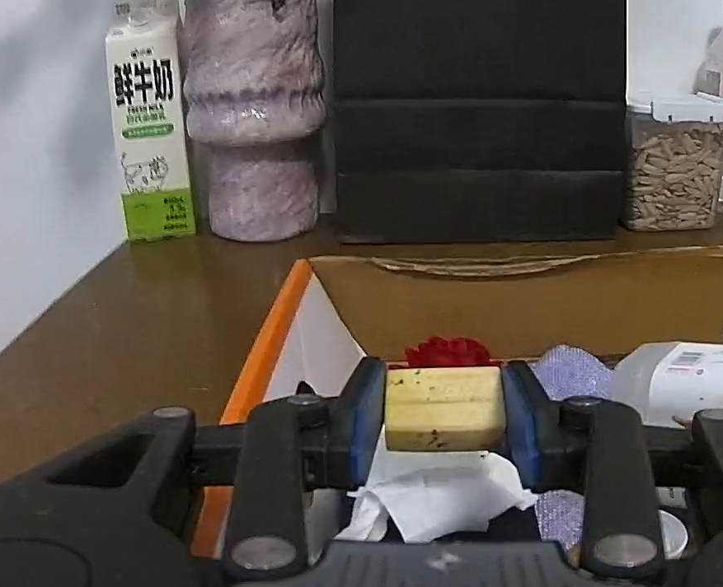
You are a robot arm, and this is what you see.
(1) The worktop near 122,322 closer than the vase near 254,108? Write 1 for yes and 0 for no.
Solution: 1
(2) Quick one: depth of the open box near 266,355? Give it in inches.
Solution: Around 9.4 in
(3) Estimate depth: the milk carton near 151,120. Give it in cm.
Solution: Around 55.5 cm
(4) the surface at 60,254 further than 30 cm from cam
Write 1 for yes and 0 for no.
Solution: 1
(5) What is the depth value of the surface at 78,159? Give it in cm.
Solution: Around 68.6 cm
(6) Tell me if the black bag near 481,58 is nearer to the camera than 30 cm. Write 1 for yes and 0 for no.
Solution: 0
